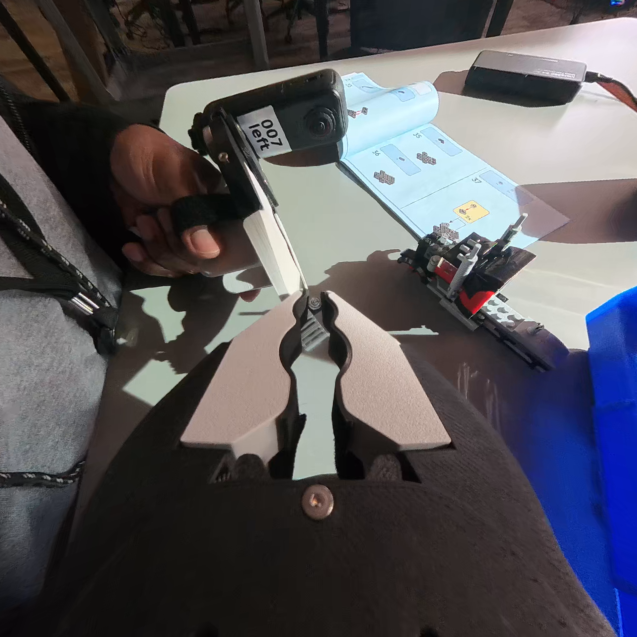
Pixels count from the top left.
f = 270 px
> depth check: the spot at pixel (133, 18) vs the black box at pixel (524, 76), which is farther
spot at pixel (133, 18)
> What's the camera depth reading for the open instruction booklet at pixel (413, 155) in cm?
30.1
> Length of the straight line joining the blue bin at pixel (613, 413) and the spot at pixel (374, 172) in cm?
27.4
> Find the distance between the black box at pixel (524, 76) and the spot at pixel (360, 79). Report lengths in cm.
20.8
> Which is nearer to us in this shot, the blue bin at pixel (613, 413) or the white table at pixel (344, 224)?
blue bin
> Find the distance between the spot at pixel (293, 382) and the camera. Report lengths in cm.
8.1
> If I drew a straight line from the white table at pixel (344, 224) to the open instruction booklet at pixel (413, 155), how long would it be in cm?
12.9
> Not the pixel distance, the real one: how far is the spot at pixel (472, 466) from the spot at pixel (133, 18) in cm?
423.2
